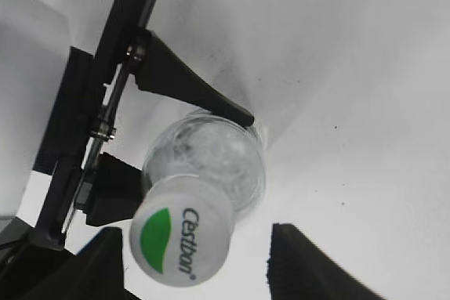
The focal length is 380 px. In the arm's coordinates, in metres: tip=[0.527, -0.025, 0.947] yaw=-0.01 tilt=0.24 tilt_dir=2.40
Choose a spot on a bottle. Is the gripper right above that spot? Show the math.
Bottle: at (200, 183)
Where the gripper would land: (197, 254)
Offset right in the image ≈ 0.000 m
Offset up in the image ≈ 0.021 m
Image right, in the arm's axes = (cos(yaw), sin(yaw)) = (cos(-0.01), sin(-0.01)) = (1.000, -0.010)
Image up, in the arm's axes = (-sin(yaw), cos(yaw)) = (0.010, 1.000)
Move = offset right × image right + offset up × image up = 0.000 × (1.000, -0.010) + 0.021 × (0.010, 1.000) = (0.000, 0.021) m
Target = tip + move = (0.527, -0.025) + (0.000, 0.021) = (0.527, -0.004) m
Length of the move = √(0.000² + 0.021²) = 0.021 m
Lined up (within 0.02 m)? 0.021 ≥ 0.02, so no
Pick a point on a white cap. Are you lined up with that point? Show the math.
White cap: at (182, 225)
Where the gripper would land: (197, 254)
Offset right in the image ≈ -0.003 m
Offset up in the image ≈ 0.012 m
Image right, in the arm's axes = (cos(yaw), sin(yaw)) = (cos(-0.01), sin(-0.01)) = (1.000, -0.010)
Image up, in the arm's axes = (-sin(yaw), cos(yaw)) = (0.010, 1.000)
Move = offset right × image right + offset up × image up = -0.003 × (1.000, -0.010) + 0.012 × (0.010, 1.000) = (-0.003, 0.012) m
Target = tip + move = (0.527, -0.025) + (-0.003, 0.012) = (0.524, -0.013) m
Length of the move = √((-0.003)² + 0.012²) = 0.012 m
Lined up (within 0.02 m)? 0.012 < 0.02, so yes
